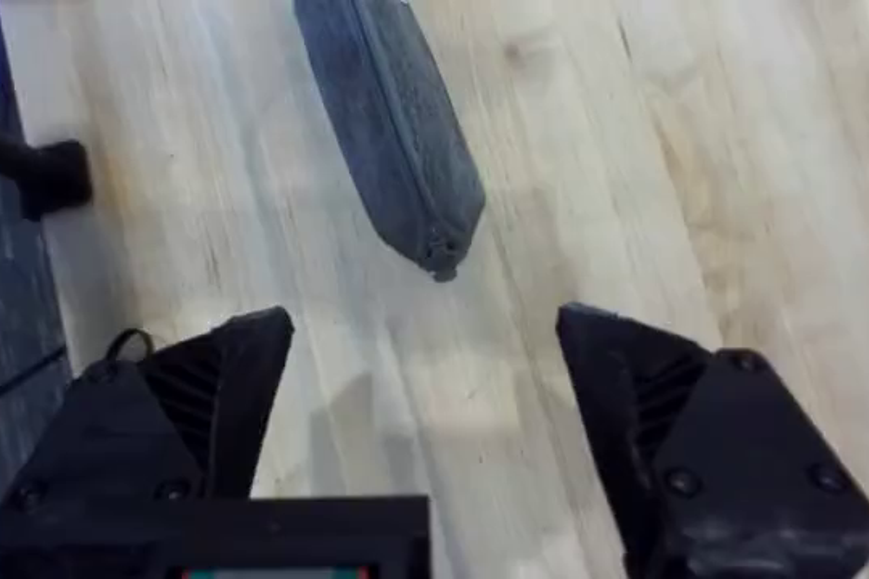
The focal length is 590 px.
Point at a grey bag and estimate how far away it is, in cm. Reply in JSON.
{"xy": [375, 71], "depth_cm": 34.2}
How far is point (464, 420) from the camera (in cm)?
41.0
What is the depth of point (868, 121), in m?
0.433
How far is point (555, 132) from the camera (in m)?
0.432
